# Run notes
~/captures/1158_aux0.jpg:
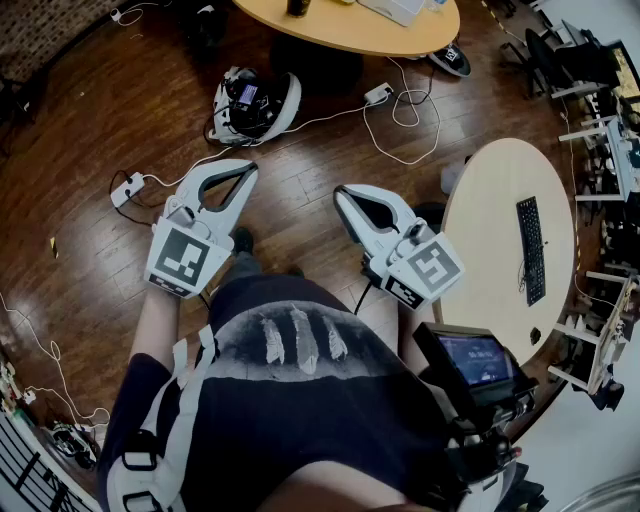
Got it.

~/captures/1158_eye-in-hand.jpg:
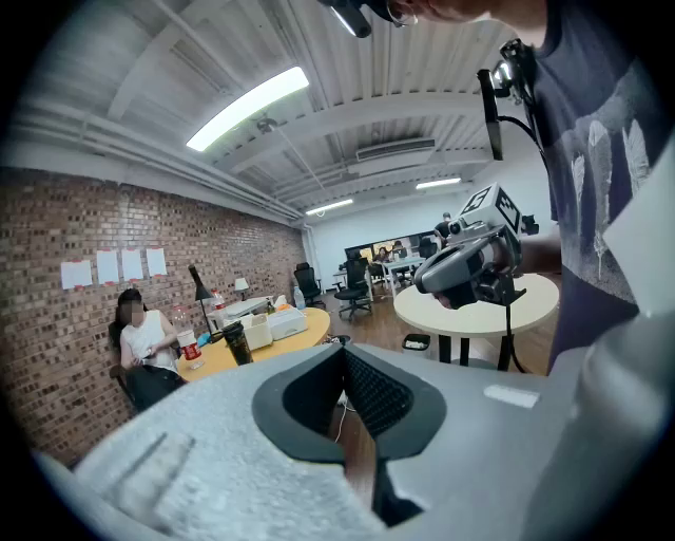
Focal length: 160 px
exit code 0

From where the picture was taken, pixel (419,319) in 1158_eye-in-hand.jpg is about 0.64 m away.
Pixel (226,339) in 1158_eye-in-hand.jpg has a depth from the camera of 0.48 m.
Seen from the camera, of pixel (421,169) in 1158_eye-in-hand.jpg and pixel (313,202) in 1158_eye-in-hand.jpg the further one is pixel (313,202) in 1158_eye-in-hand.jpg.
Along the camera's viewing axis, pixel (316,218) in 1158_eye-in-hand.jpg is 4.62 m out.
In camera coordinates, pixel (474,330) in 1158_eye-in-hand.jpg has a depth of 0.42 m.
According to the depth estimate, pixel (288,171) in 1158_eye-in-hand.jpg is 2.68 m from the camera.
